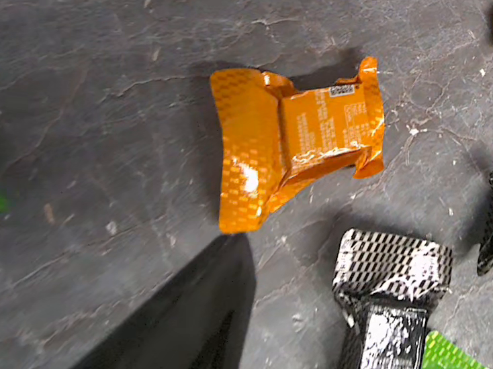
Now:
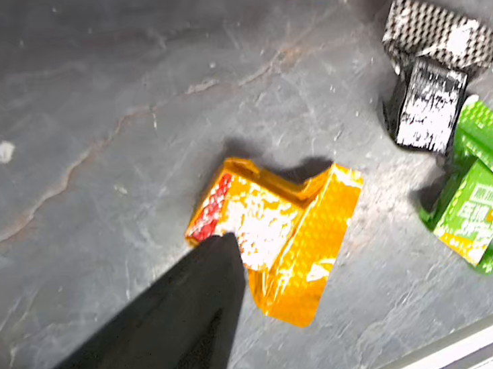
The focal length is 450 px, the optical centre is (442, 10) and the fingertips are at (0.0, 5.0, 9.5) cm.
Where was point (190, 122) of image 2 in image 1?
out of view
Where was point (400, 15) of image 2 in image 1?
[351, 251]
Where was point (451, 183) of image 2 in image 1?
out of view
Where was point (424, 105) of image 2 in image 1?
[382, 360]
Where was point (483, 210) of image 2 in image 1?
out of view
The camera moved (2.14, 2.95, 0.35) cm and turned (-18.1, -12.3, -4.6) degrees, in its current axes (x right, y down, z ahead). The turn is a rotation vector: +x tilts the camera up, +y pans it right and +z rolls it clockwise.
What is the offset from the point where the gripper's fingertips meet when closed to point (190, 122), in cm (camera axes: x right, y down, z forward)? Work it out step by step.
Match in image 1: out of view, so can't triangulate
Depth ≈ 21.4 cm
Right of the camera ≈ -12.0 cm
Down from the camera ≈ 5.0 cm
From the fingertips = (right, down, depth) - fingertips = (-12.0, 5.0, 21.4) - (0.0, 5.0, 9.5) = (-12.0, 0.0, 11.9) cm
Would closing now pinch that exact spot? no
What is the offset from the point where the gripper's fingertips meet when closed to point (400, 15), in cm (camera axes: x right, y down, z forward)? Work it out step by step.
Match in image 1: (351, 251)
Lens distortion: small, but non-square pixels can throw off triangulation
Depth ≈ 22.8 cm
Right of the camera = (x - centre x) × depth / focal length = (400 - 442) × 22.8 / 450 = -2.1 cm
Down from the camera = (y - centre y) × depth / focal length = (15 - 10) × 22.8 / 450 = 0.3 cm
From the fingertips = (right, down, depth) - fingertips = (-2.1, 0.3, 22.8) - (0.0, 5.0, 9.5) = (-2.1, -4.7, 13.3) cm
Would closing now pinch that exact spot? no
